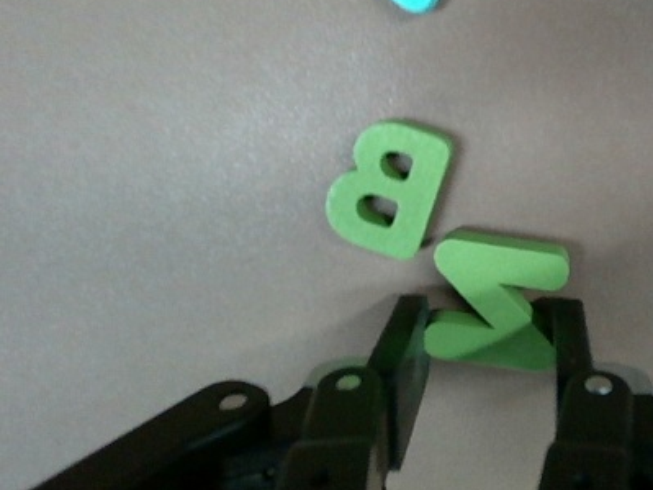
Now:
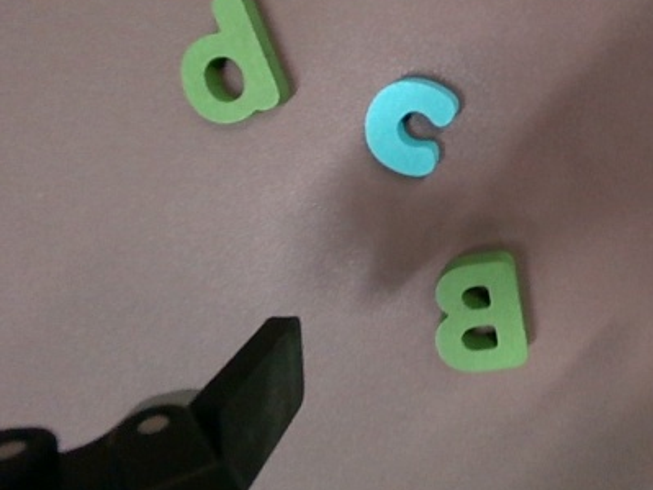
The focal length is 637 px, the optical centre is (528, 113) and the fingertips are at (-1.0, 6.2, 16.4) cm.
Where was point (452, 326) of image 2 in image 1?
[355, 183]
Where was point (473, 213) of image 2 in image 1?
[440, 78]
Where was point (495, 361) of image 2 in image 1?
[379, 242]
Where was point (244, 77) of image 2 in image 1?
out of view
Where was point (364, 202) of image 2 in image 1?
[335, 12]
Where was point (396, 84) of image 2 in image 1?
out of view
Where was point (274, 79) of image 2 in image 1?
out of view
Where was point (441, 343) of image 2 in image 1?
[333, 196]
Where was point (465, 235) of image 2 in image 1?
[421, 97]
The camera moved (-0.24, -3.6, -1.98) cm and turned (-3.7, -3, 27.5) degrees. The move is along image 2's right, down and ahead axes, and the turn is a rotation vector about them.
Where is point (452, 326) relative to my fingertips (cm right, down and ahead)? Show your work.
Match in image 1: (355, 183)
Lens distortion: small
Corrected for the turn = (355, 183) rotated by (3.7, 3, -27.5) degrees = (431, 205)
Disparity in y = 205 - 326 = -121 px
Pixels from centre = 205 - 113 = 92 px
Depth = (focal length · move down - pixels from centre · move ahead) / disparity = (637 · (-3.6) - 92 · (-1.98)) / (-121) = (-2293.2 - (-182.16)) / (-121) = -2111.04 / (-121) = 17.4 cm
Right of the camera = (x - centre x) · depth / focal length = (452 - 528) · 17.4 / 637 = -2.1 cm
Down from the camera = (y - centre y) · depth / focal length = (326 - 113) · 17.4 / 637 = 5.8 cm
From the fingertips = (right, down, depth) - fingertips = (-2.1, 5.8, 17.4) - (-1.0, 6.2, 16.4) = (-1.1, -0.4, 1.0) cm
Between the fingers? maybe
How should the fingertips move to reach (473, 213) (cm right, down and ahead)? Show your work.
Match in image 1: (440, 78)
Lens distortion: small
Corrected for the turn = (440, 78) rotated by (3.7, 3, -27.5) degrees = (456, 75)
Disparity in y = 75 - 213 = -138 px
Pixels from centre = 75 - 113 = -38 px
Depth = (focal length · move down - pixels from centre · move ahead) / disparity = (637 · (-3.6) - (-38) · (-1.98)) / (-138) = (-2293.2 - 75.24) / (-138) = -2368.44 / (-138) = 17.2 cm
Right of the camera = (x - centre x) · depth / focal length = (473 - 528) · 17.2 / 637 = -1.5 cm
Down from the camera = (y - centre y) · depth / focal length = (213 - 113) · 17.2 / 637 = 2.7 cm
From the fingertips = (right, down, depth) - fingertips = (-1.5, 2.7, 17.2) - (-1.0, 6.2, 16.4) = (-0.5, -3.5, 0.8) cm
Between the fingers? no
